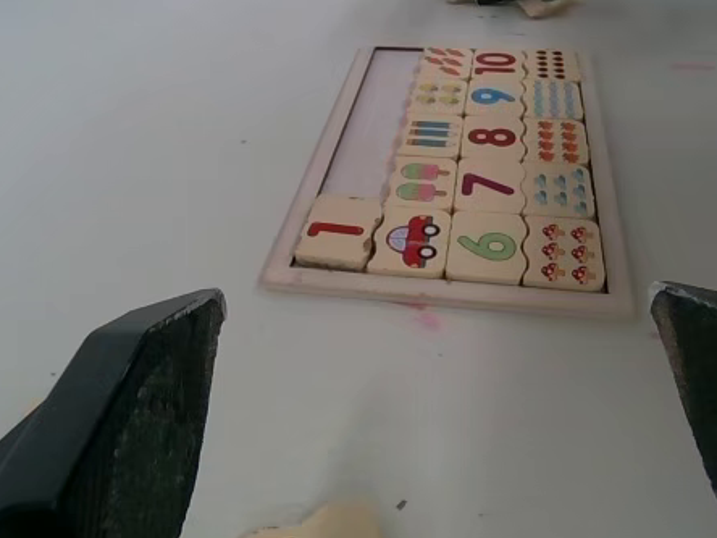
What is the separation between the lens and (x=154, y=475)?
0.074 meters

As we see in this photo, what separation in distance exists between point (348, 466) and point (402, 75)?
22.1 cm

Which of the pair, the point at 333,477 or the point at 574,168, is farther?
the point at 574,168

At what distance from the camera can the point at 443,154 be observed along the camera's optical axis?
27.5cm

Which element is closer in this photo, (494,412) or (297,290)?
(494,412)

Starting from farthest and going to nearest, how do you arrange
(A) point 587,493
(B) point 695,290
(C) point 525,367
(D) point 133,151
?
(D) point 133,151 → (C) point 525,367 → (A) point 587,493 → (B) point 695,290

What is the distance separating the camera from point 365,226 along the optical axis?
24.2 centimetres

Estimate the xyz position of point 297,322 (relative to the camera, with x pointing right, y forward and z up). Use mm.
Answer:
(-20, 215, -18)

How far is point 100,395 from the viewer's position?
0.065 metres

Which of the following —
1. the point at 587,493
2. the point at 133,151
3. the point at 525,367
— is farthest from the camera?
the point at 133,151

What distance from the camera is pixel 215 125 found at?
30.8 centimetres

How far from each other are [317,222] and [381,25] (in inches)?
7.52

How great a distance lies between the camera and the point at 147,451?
2.83 inches

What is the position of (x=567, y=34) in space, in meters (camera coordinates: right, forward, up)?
(0.123, 0.363, 0.138)

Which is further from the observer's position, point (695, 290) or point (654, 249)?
point (654, 249)

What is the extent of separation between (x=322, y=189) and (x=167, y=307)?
181 millimetres

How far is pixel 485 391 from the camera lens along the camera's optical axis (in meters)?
0.192

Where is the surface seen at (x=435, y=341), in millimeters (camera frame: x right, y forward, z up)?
(25, 207, -23)

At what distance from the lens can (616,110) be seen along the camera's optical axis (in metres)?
0.302

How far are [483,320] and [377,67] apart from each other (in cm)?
18.4

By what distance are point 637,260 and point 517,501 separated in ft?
0.350

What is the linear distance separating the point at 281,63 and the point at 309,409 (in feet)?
0.737

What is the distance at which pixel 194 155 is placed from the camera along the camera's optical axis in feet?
0.947
